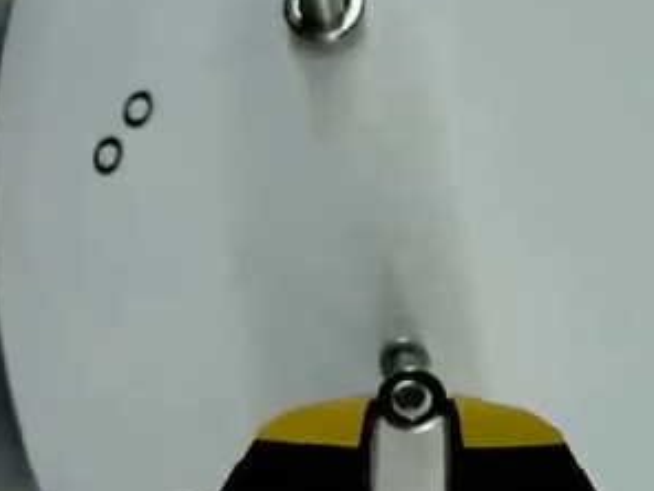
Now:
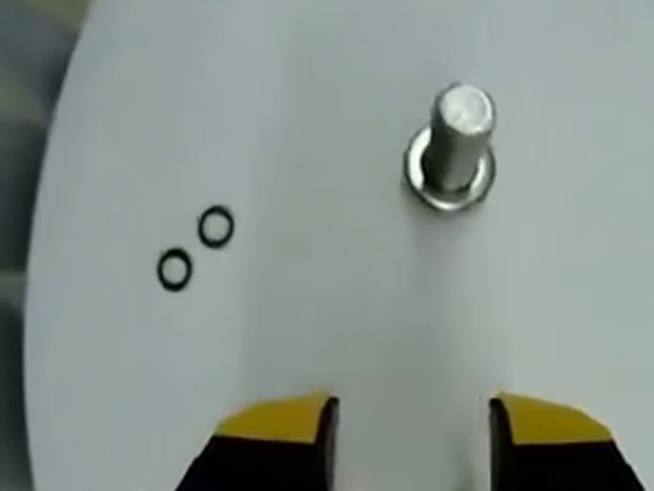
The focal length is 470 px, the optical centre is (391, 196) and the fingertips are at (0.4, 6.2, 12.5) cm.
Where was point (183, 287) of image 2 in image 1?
[116, 168]
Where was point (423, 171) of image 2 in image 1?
[300, 10]
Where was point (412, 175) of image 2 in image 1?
[291, 15]
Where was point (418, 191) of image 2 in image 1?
[299, 28]
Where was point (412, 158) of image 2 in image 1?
[290, 3]
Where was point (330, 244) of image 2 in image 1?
[234, 98]
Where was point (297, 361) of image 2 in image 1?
[223, 233]
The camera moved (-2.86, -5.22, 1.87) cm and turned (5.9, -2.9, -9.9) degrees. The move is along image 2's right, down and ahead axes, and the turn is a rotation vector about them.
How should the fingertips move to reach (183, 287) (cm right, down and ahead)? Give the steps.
In image 1: (116, 168)
Lens distortion: too large to triangulate
Estimated depth ≈ 18.4 cm
Right of the camera ≈ -8.9 cm
Down from the camera ≈ 3.9 cm
From the fingertips = (right, down, depth) − fingertips = (-8.9, 3.9, 18.4) − (0.4, 6.2, 12.5) = (-9.3, -2.3, 5.9) cm
Between the fingers? no
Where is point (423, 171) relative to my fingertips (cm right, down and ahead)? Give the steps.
In image 1: (300, 10)
Lens distortion: too large to triangulate
Estimated depth ≈ 18.1 cm
Right of the camera = (x − centre x) × depth ÷ focal length = (423 − 391) × 18.1 ÷ 470 = 1.2 cm
Down from the camera = (y − centre y) × depth ÷ focal length = (171 − 196) × 18.1 ÷ 470 = -1.0 cm
From the fingertips = (right, down, depth) − fingertips = (1.2, -1.0, 18.1) − (0.4, 6.2, 12.5) = (0.8, -7.2, 5.6) cm
Between the fingers? no
